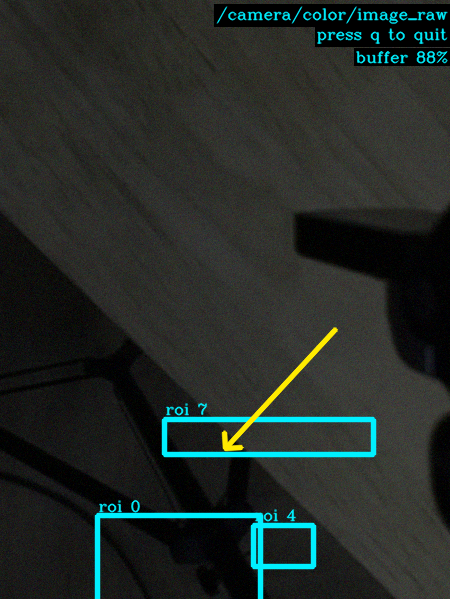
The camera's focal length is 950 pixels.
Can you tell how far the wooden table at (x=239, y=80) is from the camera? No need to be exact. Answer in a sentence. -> In this image, the depth of the wooden table at (x=239, y=80) is roughly 13 in.
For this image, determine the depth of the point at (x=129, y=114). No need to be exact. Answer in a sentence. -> The point at (x=129, y=114) lies at roughly 13 in from the camera.
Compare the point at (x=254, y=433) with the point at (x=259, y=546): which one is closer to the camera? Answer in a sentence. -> Between the point at (x=254, y=433) and the point at (x=259, y=546), the one more in the foreground is the point at (x=254, y=433).
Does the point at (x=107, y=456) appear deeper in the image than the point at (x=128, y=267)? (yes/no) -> yes
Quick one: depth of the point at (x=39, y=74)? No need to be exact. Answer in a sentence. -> The point at (x=39, y=74) sits 12 in from the camera.
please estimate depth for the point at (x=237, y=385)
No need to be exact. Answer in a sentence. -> Relative to the camera, the point at (x=237, y=385) sits at a depth of 14 in.
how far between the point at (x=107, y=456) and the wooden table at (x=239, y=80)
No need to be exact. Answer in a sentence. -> Taking depth into account, the point at (x=107, y=456) and the wooden table at (x=239, y=80) are 33 in apart.
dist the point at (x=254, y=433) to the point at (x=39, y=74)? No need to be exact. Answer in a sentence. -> distance from the point at (x=254, y=433) to the point at (x=39, y=74) is roughly 6 in
